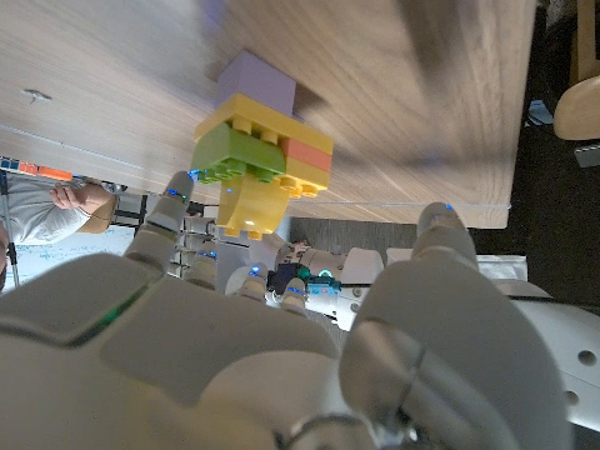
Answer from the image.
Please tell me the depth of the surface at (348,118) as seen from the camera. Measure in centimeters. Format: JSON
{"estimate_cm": 18.3}
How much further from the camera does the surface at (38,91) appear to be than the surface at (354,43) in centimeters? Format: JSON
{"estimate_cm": 9.1}
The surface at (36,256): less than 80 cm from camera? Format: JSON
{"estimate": false}
